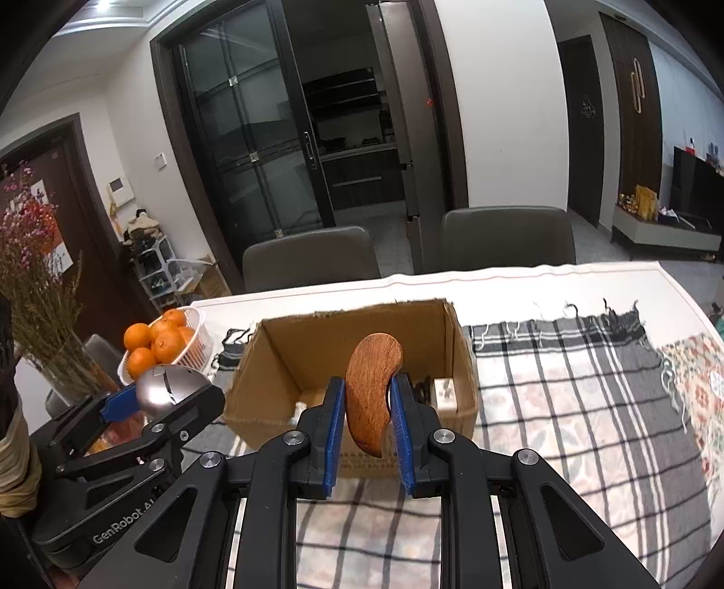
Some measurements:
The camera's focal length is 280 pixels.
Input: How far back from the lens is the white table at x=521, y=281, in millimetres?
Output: around 535 mm
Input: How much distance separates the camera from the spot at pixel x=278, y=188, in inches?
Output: around 56.4 in
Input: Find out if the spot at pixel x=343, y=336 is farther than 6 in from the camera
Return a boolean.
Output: true
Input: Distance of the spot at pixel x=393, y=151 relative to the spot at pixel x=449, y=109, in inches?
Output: around 80.3 in
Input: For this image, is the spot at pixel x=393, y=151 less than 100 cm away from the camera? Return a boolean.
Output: false
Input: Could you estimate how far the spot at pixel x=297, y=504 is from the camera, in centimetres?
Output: around 28.1 cm
